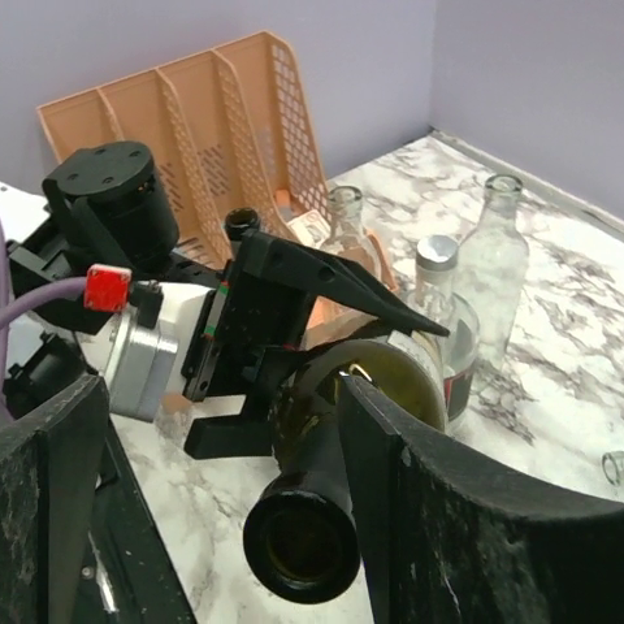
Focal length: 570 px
Q: how far are the fingertips from the silver cap in mm? Digits only.

362

For the bottle seen at 442,306, what's the left/right correction for the gripper in mm? Digits only. Count right as positive.

179

